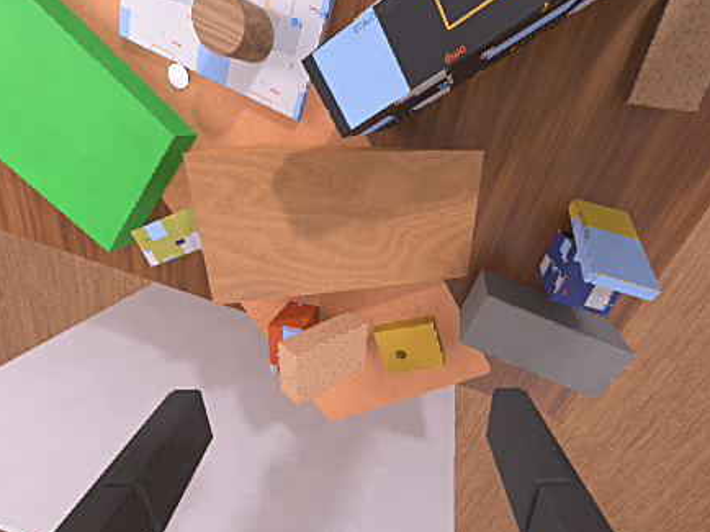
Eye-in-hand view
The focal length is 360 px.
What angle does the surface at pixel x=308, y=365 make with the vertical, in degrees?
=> 32
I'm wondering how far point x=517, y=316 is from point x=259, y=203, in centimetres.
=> 21.2
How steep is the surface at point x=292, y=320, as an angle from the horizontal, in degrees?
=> 90
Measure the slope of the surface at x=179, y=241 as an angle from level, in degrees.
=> 0
